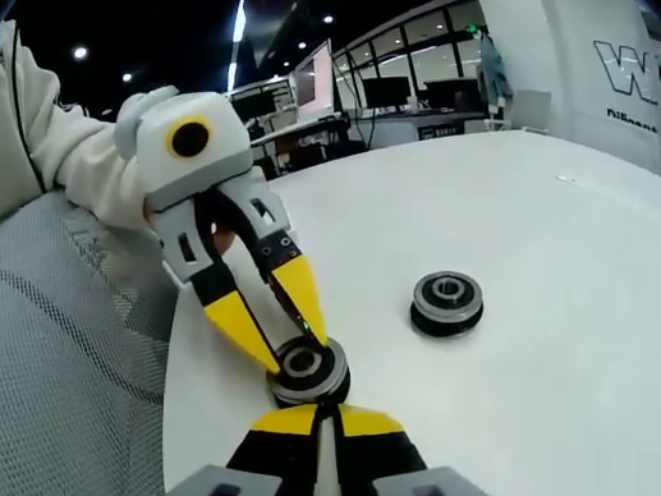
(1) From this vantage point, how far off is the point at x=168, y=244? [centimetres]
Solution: 13.8
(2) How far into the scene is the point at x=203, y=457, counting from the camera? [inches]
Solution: 3.8
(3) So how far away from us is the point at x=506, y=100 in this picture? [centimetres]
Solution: 174.8
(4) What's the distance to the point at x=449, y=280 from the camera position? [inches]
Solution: 5.9
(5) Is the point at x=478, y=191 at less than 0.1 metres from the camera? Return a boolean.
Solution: false
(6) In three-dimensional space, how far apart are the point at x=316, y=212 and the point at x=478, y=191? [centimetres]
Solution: 22.1
